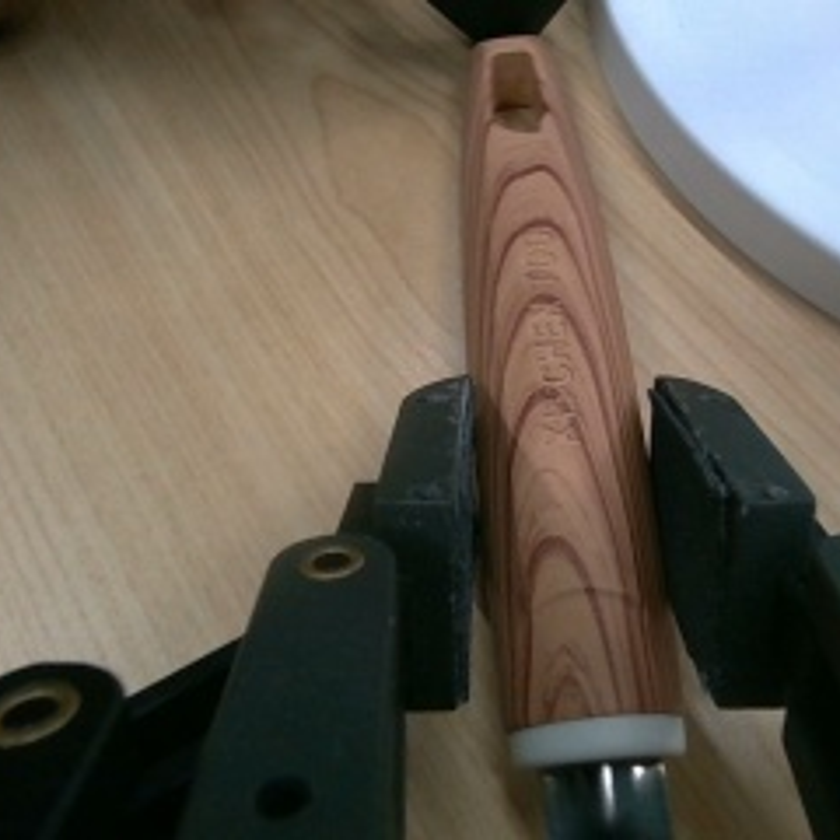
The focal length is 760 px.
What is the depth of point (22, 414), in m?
0.120
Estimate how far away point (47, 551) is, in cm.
11.0
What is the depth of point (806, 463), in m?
0.114
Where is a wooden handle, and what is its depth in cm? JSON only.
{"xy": [575, 603], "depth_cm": 7.6}
